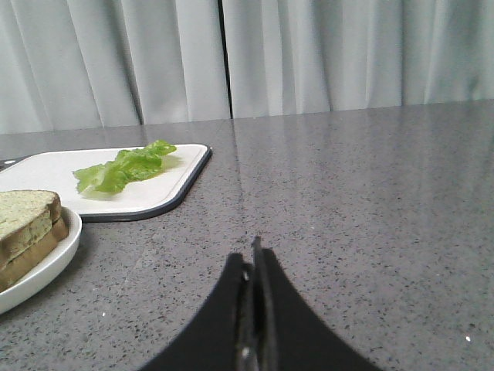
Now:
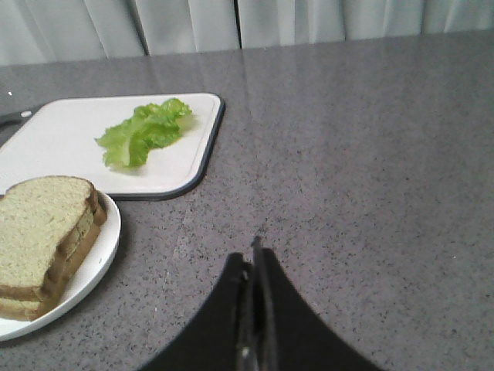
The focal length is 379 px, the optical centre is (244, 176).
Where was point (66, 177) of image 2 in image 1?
[32, 190]
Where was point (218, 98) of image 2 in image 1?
[205, 146]
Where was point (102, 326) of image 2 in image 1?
[33, 332]
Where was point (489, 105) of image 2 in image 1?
[476, 146]
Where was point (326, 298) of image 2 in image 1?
[312, 298]
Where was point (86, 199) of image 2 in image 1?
[46, 205]
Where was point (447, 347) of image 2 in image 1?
[465, 341]
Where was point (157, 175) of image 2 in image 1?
[132, 199]
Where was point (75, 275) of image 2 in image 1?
[16, 283]
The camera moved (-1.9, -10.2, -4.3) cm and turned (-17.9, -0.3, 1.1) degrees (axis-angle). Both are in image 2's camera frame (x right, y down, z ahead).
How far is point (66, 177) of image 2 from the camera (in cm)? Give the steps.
Match in image 1: (32, 190)
Lens distortion: small
With the camera's turn undone = (32, 190) rotated by (17.9, 0.3, -1.1) degrees = (26, 73)
Disparity in y = 73 - 177 = -104 px
Pixels from centre = 73 - 176 = -103 px
Depth = (focal length * move down - pixels from centre * move ahead) / disparity = (379 * (-10.2) - (-103) * (-4.3)) / (-104) = (-3865.8 - 442.9) / (-104) = -4308.7 / (-104) = 41.4 cm
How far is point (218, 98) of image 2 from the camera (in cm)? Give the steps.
Match in image 1: (205, 146)
Lens distortion: small
With the camera's turn undone = (205, 146) rotated by (17.9, 0.3, -1.1) degrees = (202, 20)
Disparity in y = 20 - 98 = -78 px
Pixels from centre = 20 - 176 = -156 px
Depth = (focal length * move down - pixels from centre * move ahead) / disparity = (379 * (-10.2) - (-156) * (-4.3)) / (-78) = (-3865.8 - 670.8) / (-78) = -4536.6 / (-78) = 58.2 cm
